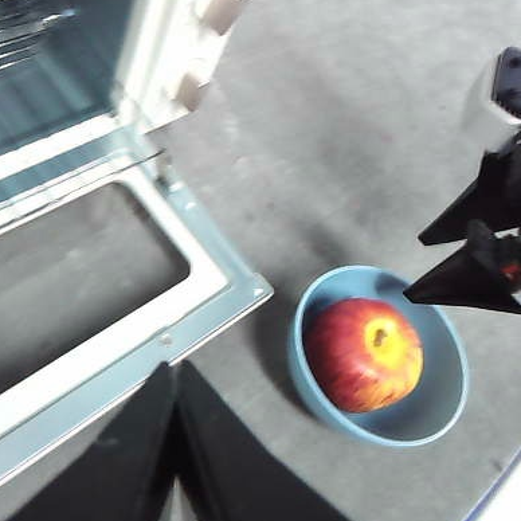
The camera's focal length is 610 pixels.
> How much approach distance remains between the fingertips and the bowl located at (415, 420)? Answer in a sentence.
Moving straight along its axis, the tool tip reaches the level of the bowl located at (415, 420) after 22.5 cm.
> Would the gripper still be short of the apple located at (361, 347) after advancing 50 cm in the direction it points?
no
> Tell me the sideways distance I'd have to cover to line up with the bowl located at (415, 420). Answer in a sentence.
Seen from the wrist camera, the bowl located at (415, 420) is offset from the fingertips by 15.4 cm to the right.
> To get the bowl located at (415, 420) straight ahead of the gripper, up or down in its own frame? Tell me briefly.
You'd move down.
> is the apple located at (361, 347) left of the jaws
no
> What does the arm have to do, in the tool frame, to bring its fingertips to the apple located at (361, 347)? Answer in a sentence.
It's 11.6 cm to the right, 13.4 cm down and 23.3 cm forward in the gripper's frame.
